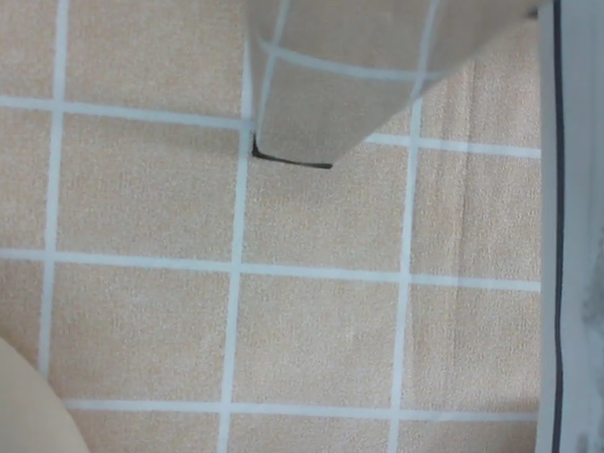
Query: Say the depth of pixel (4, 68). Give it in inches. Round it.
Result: About 9 inches
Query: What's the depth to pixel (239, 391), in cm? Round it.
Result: About 22 centimetres
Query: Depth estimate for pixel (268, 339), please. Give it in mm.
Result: About 225 millimetres
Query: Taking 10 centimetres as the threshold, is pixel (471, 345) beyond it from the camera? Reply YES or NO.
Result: YES
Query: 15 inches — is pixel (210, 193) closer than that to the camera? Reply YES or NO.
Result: YES
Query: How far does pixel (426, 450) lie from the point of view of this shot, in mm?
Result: About 229 millimetres
